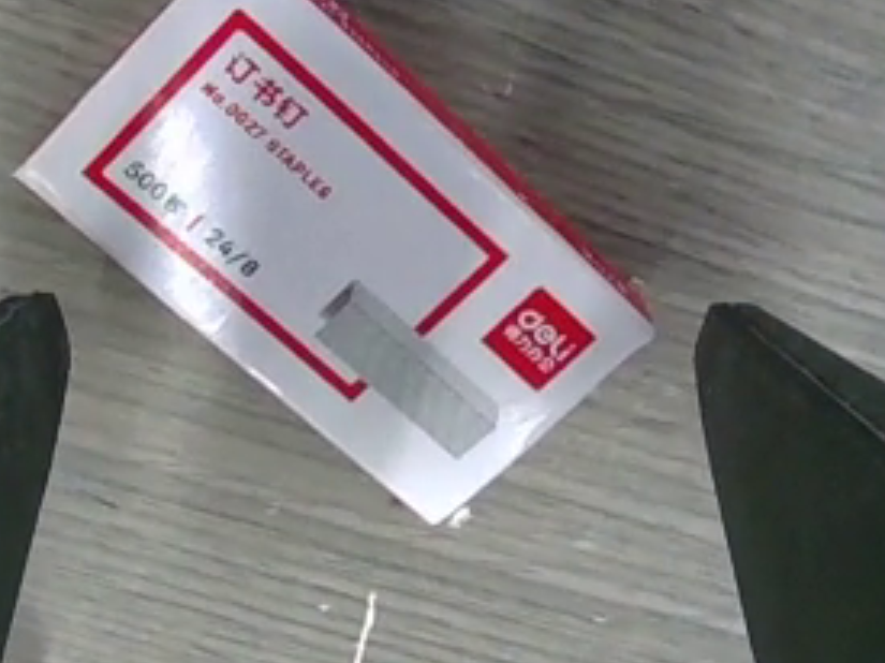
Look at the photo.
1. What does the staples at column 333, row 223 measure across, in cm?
4.0 centimetres
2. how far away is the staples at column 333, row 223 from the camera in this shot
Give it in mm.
148 millimetres
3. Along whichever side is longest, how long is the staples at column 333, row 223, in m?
0.068 metres
